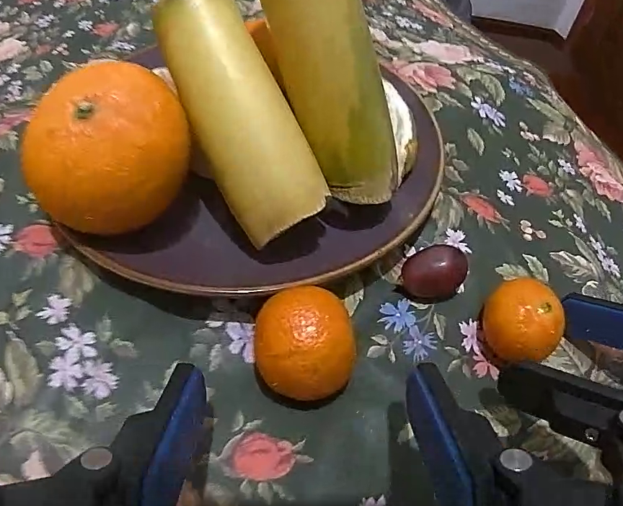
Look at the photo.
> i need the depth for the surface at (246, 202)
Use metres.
Roughly 0.153 m
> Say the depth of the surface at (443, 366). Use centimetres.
Roughly 15.6 cm
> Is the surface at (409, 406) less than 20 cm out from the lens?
Yep
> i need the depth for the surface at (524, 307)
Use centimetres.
Roughly 14.9 cm
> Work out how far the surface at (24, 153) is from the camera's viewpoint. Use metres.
Roughly 0.133 m
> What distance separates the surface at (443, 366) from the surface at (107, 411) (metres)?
Roughly 0.121 m
